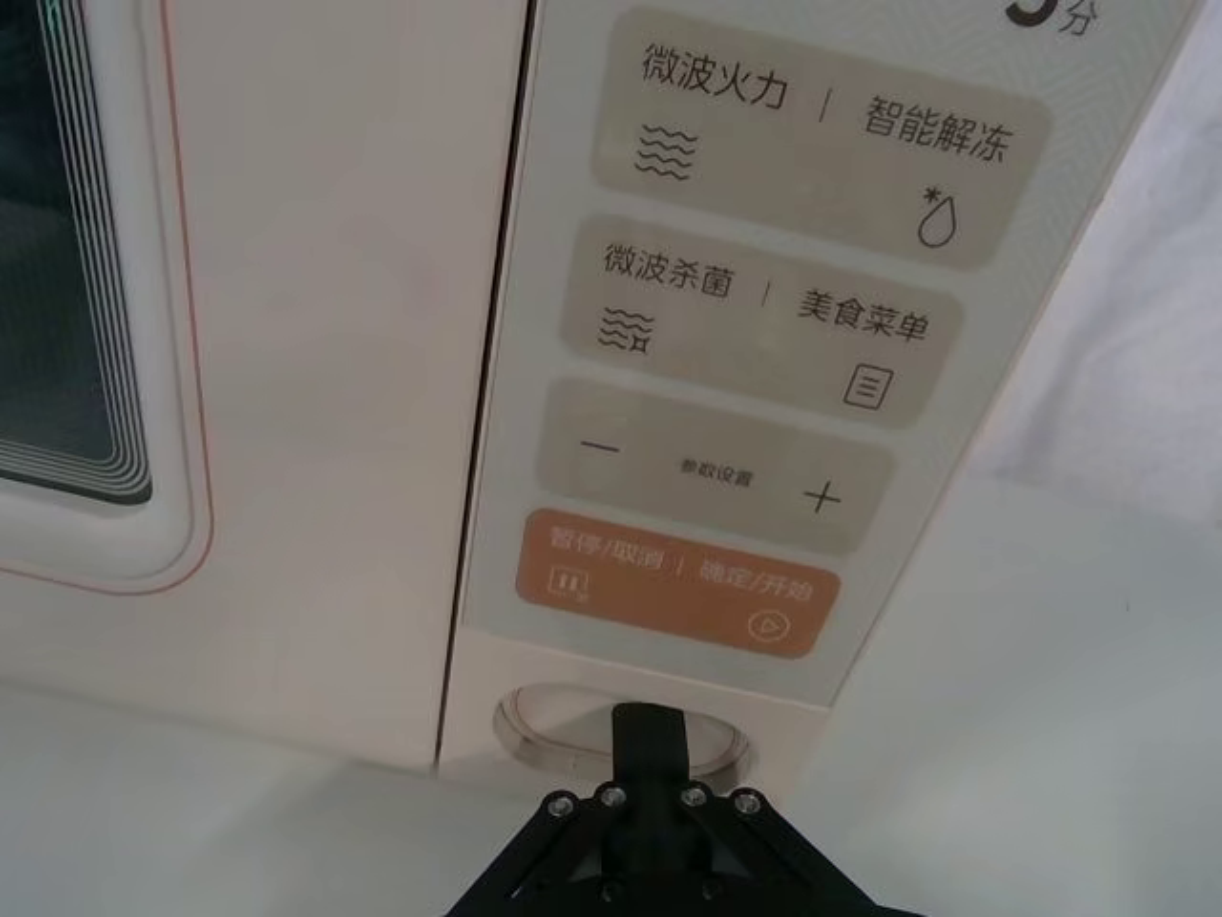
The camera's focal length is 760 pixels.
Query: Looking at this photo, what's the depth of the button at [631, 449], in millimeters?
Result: 126 mm.
